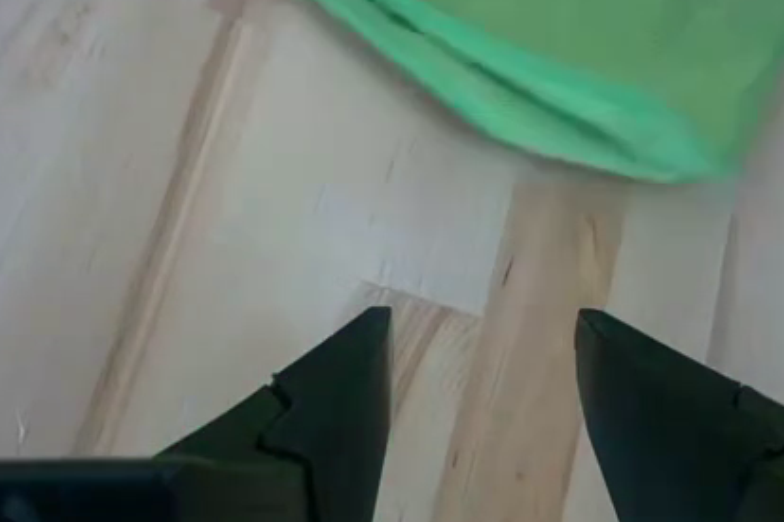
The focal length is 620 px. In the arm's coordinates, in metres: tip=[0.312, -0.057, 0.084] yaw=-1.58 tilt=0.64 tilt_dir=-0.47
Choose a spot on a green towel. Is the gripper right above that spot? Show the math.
Green towel: at (589, 6)
Spot straight below the gripper: (380, 344)
Error right in the image ~ 0.073 m
Error up in the image ~ 0.121 m
Image right, in the arm's axes = (cos(yaw), sin(yaw)) = (cos(-1.58), sin(-1.58)) = (-0.009, -1.000)
Image up, in the arm's axes = (-sin(yaw), cos(yaw)) = (1.000, -0.009)
Move = error right * image right + error up * image up = 0.073 * (-0.009, -1.000) + 0.121 * (1.000, -0.009) = (0.120, -0.074) m
Goal = tip + move = (0.312, -0.057) + (0.120, -0.074) = (0.432, -0.131) m
Length of the move = sqrt(0.120**2 + (-0.074)**2) = 0.141 m
Lined up (within 0.02 m)? 0.141 >= 0.02, so no
